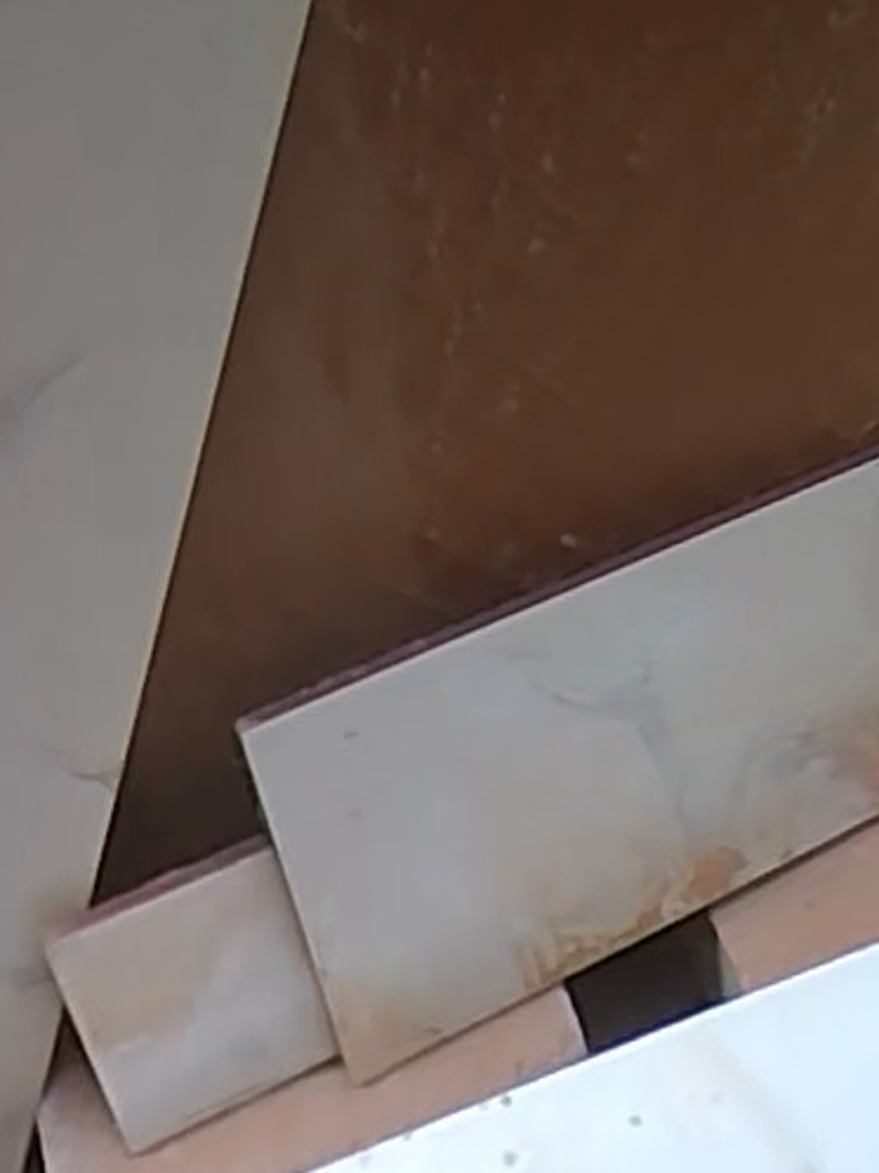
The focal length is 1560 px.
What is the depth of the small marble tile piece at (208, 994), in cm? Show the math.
Edge pixels: (79, 1039), (306, 945)
Real size ~ 8.2 cm
Apparent size = sqrt((306 - 79)**2 + (1039 - 945)**2) = 246 px
Depth = focal length * real size / apparent size = 1560 * 8.2 / 246 = 52.0 cm
